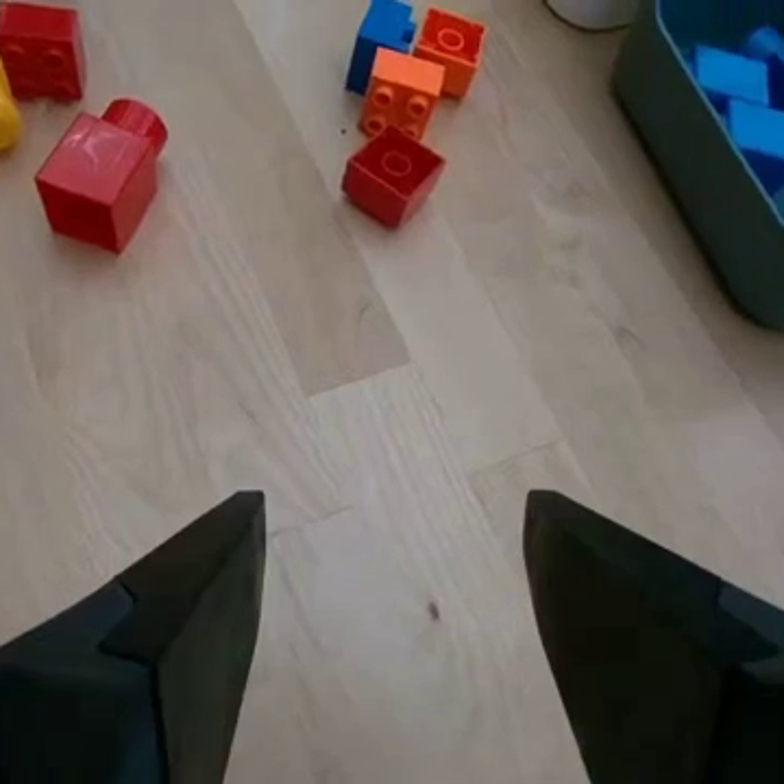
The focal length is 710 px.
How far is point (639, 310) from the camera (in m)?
0.32
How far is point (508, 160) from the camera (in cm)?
34.5
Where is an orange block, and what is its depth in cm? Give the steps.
Position in the image: (403, 86)
Edges: (369, 90), (433, 106)
Size in pixels = sqrt((433 - 369)^2 + (106 - 90)^2) = 66 px
True size ≈ 3.0 cm
Depth = focal length * true size / size in pixels = 710 * 3.0 / 66 = 32.3 cm
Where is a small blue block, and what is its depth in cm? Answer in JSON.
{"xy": [767, 129], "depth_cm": 33.0}
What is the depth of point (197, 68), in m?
0.34
